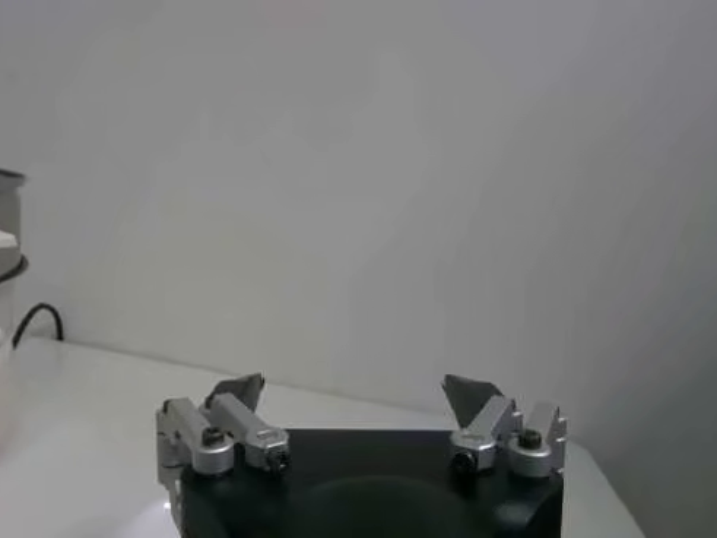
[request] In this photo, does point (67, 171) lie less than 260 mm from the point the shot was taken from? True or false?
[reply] false
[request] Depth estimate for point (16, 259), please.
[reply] about 360 mm
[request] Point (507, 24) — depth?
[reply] about 522 mm
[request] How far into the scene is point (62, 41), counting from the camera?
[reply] about 572 mm
